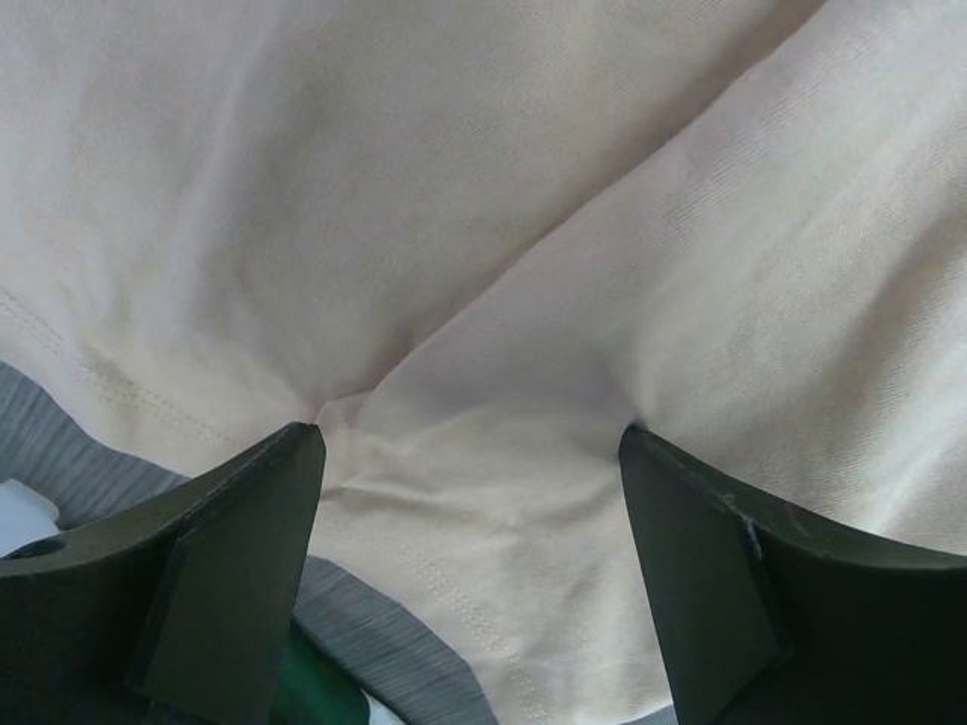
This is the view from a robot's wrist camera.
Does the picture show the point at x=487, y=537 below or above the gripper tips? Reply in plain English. The point at x=487, y=537 appears below the gripper tips in the picture.
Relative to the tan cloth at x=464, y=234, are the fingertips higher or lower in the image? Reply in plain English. In the image, the fingertips appear lower than the tan cloth at x=464, y=234.
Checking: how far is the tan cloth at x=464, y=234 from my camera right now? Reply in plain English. The tan cloth has a depth from the camera of 12.8 centimeters.
